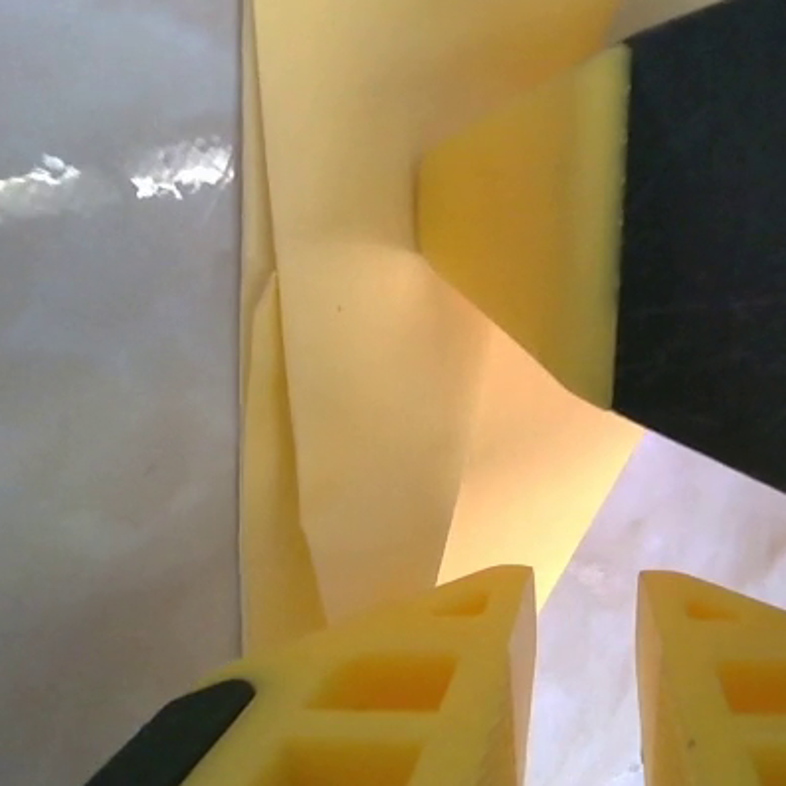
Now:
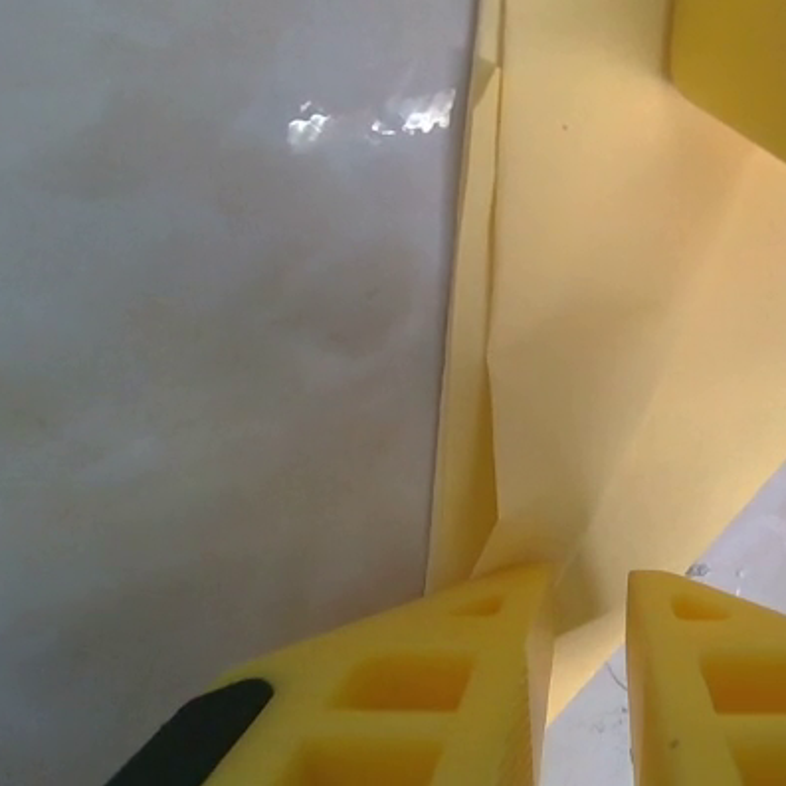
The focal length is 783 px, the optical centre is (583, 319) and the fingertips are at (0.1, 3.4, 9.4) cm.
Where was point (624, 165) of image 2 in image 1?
[388, 329]
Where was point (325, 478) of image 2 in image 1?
[117, 645]
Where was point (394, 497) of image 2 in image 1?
[194, 644]
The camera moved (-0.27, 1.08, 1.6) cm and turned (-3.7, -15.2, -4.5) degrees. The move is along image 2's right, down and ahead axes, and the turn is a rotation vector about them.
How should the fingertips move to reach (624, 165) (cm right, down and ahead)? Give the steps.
Match in image 1: (388, 329)
Lens distortion: small
Corrected for the turn = (388, 329) rotated by (3.7, 15.2, 4.5) degrees = (601, 272)
Disparity in y = 272 - 165 = 107 px
Pixels from centre = 272 - 319 = -47 px
Depth = (focal length * move down - pixels from centre * move ahead) / disparity = (783 * 1.08 - (-47) * 1.6) / 107 = (845.64 - (-75.2)) / 107 = 920.84 / 107 = 8.6 cm
Right of the camera = (x - centre x) * depth / focal length = (624 - 583) * 8.6 / 783 = 0.5 cm
Down from the camera = (y - centre y) * depth / focal length = (165 - 319) * 8.6 / 783 = -1.7 cm
Offset = (right, down, depth) - fingertips = (0.5, -1.7, 8.6) - (0.1, 3.4, 9.4) = (0.4, -5.1, -0.8) cm
Would closing now pinch that exact spot? no
